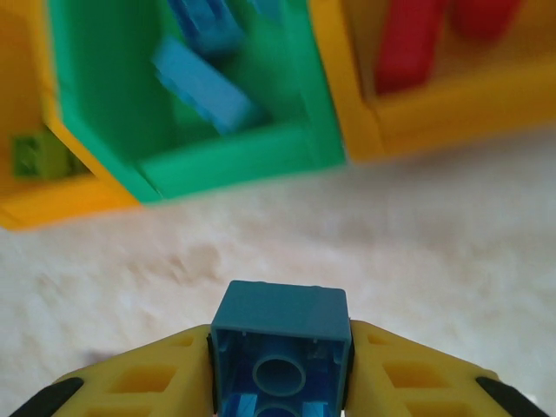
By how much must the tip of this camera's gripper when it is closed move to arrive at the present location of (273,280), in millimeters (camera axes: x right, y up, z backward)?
(-4, -6, -117)

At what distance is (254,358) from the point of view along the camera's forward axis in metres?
0.08

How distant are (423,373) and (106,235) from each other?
0.24m

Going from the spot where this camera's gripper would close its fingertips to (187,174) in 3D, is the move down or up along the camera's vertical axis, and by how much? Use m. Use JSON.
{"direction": "up", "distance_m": 0.055}

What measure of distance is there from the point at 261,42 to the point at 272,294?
0.17 m

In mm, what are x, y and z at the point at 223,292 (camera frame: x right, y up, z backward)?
(-35, -52, -222)

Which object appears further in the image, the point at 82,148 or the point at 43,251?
the point at 43,251

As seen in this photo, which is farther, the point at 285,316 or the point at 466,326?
the point at 466,326

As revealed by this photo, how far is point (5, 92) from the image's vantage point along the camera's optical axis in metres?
0.24

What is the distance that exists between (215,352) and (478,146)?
0.534 feet

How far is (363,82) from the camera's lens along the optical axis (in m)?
0.18

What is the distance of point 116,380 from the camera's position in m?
0.06

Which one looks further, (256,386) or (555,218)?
(555,218)

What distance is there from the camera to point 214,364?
79mm

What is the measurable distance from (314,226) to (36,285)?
0.24 metres

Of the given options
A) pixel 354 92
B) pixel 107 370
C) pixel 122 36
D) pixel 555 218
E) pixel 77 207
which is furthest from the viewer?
pixel 77 207

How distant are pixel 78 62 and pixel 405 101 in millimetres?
149

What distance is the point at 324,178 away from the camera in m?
0.20

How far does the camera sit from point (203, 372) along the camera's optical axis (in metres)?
0.07

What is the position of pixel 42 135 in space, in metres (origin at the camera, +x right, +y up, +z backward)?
(-0.155, 0.050, -0.221)

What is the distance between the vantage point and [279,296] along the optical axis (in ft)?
0.29

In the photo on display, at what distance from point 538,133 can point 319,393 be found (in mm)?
163

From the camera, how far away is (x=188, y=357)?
0.07m

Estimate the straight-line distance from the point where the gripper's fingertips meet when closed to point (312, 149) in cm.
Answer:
9.2

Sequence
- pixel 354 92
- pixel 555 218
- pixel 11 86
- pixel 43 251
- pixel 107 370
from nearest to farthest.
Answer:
pixel 107 370 → pixel 354 92 → pixel 555 218 → pixel 11 86 → pixel 43 251

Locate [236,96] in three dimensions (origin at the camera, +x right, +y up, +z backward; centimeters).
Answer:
(-2.1, 5.9, -17.6)

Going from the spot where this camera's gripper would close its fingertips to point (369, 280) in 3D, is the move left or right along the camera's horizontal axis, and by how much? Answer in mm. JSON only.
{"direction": "right", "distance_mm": 51}
